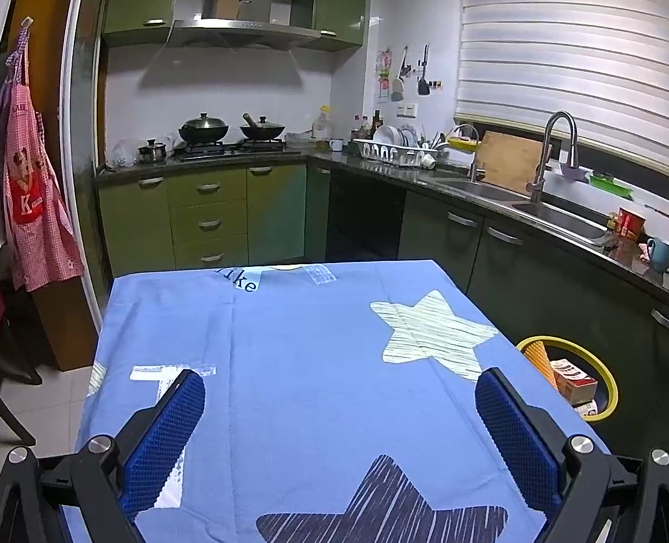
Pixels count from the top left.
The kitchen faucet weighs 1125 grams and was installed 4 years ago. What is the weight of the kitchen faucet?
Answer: 1125 grams
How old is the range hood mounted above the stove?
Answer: The age of the range hood cannot be determined from the photo.
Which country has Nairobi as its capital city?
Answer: Kenya
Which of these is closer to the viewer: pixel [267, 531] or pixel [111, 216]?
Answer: pixel [267, 531]
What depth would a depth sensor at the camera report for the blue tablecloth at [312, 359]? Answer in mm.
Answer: 444
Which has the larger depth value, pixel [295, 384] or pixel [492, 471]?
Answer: pixel [295, 384]
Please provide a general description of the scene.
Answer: The photo shows a kitchen with cabinets, a dark countertop, a stove with cookware and a sink beneath a window covered by a blind. In the foreground is a table covered with a cloth decorated with stars and lettering, with gripper fingers visible at the lower left and right. An apron-like garment hangs at the left, and a bin stands to the right of the table.
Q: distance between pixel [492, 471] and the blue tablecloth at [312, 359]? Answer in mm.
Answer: 273
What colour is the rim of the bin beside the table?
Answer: Yellow
